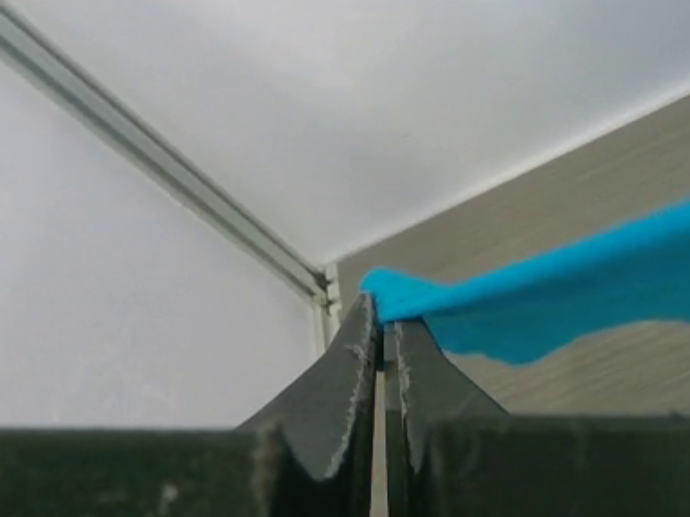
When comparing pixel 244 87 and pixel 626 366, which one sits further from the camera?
pixel 244 87

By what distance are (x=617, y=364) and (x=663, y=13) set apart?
33.7cm

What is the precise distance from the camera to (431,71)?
0.678 meters

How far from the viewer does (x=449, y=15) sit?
0.633m

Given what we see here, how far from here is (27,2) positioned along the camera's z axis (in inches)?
23.51

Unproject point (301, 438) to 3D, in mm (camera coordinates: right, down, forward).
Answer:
(-5, 20, 78)

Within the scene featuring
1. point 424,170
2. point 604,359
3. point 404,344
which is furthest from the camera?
point 424,170

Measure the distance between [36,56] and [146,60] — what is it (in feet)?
0.300

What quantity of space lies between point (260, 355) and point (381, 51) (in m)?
0.327

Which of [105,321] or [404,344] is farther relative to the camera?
[105,321]

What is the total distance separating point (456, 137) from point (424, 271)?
150 mm

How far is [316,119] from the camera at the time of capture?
71.5 cm

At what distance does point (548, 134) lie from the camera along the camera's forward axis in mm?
751

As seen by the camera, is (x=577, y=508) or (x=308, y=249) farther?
(x=308, y=249)

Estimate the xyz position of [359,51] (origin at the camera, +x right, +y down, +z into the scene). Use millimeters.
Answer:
(14, -194, 656)

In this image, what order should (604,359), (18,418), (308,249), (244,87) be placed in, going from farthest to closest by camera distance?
(308,249)
(244,87)
(604,359)
(18,418)

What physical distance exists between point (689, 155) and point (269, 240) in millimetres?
459

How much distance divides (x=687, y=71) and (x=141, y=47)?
54.0cm

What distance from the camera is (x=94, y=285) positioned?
0.574 m

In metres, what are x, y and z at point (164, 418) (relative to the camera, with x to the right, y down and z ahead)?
(-0.142, 0.127, 0.582)

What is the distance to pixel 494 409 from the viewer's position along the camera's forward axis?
88 mm

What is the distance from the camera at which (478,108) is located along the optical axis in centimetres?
71.9

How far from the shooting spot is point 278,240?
83.9 centimetres
